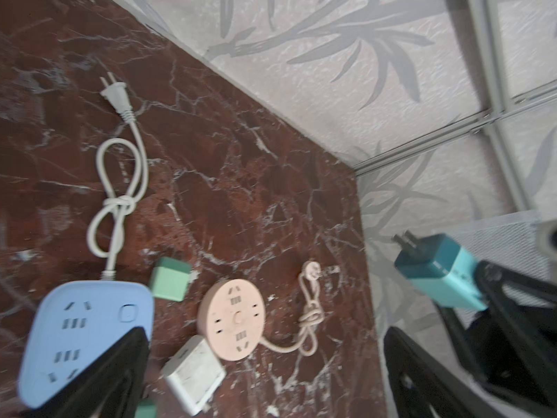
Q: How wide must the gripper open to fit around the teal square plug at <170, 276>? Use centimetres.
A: About 4.4 centimetres.
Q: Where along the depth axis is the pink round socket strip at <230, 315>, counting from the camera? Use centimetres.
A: About 33.3 centimetres.
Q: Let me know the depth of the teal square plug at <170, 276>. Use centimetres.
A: About 29.2 centimetres.
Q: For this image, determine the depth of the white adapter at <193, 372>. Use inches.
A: About 11.0 inches.
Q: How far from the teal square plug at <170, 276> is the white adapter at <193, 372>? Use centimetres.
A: About 10.9 centimetres.
